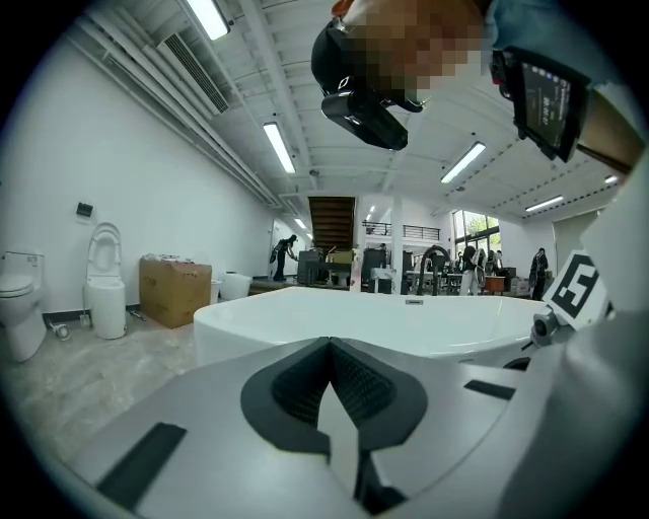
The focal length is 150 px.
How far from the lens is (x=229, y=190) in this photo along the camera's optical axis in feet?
9.213

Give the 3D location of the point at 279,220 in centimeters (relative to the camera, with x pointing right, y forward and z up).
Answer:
(-173.5, 536.3, 149.4)

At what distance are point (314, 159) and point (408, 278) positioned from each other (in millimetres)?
3570

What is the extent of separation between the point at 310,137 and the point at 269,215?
3.055 m

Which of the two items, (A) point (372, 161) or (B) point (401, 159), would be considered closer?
(B) point (401, 159)

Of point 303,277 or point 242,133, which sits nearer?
point 242,133

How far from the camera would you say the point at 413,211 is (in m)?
6.873

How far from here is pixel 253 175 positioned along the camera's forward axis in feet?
9.255

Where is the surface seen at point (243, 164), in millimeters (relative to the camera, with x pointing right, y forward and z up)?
(-1606, 2463, 1875)

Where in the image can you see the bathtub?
(405, 315)

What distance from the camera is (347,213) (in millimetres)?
4654

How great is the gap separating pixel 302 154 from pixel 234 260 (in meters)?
2.687

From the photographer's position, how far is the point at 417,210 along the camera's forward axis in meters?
6.797

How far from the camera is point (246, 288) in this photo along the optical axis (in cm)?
273.0

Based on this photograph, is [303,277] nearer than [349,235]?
Yes

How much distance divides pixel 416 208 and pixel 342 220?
458.2 centimetres

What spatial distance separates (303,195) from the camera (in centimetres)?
395.5

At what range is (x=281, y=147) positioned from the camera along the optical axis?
2055 millimetres
